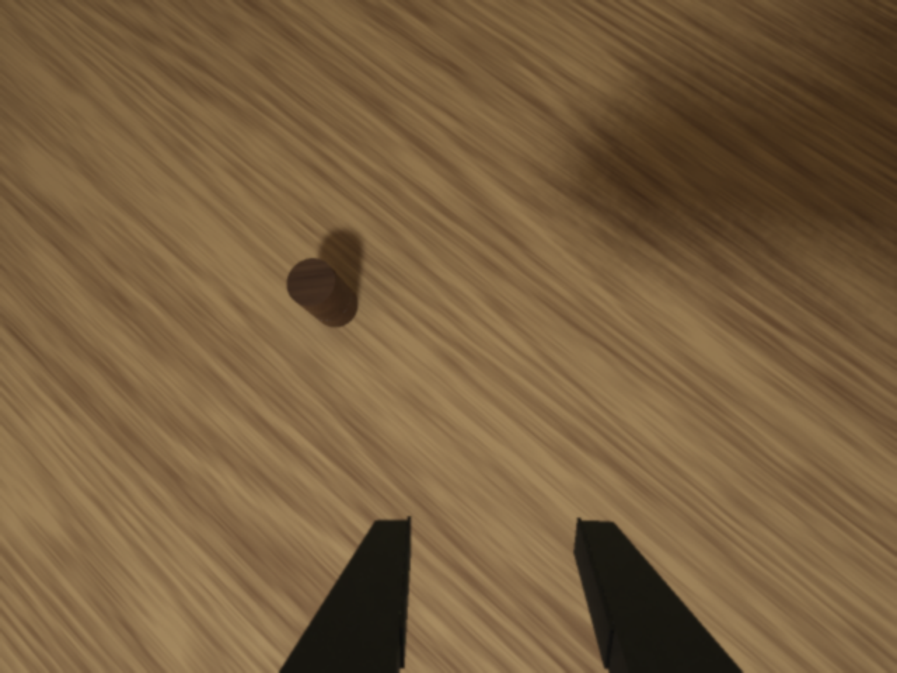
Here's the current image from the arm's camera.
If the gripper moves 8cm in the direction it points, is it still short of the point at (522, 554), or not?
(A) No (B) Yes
B
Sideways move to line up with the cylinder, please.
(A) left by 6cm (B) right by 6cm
A
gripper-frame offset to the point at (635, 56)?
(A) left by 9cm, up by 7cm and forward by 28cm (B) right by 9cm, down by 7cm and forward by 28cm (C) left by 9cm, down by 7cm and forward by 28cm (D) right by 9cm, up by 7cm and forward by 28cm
D
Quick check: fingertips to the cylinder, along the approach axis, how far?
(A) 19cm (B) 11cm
A
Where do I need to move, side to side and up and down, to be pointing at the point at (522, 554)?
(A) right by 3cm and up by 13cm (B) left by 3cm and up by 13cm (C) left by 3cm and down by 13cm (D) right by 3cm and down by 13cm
D
